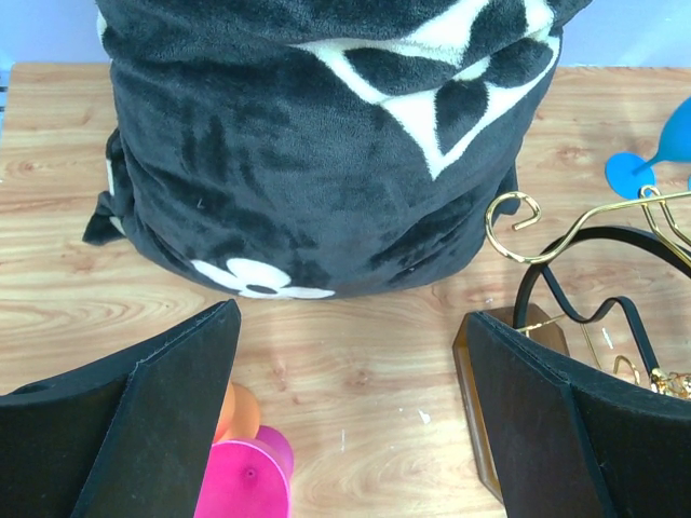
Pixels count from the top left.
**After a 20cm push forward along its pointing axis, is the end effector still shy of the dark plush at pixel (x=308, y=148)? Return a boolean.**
false

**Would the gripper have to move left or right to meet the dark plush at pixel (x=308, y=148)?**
left

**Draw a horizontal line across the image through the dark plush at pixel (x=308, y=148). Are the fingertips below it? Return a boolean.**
true

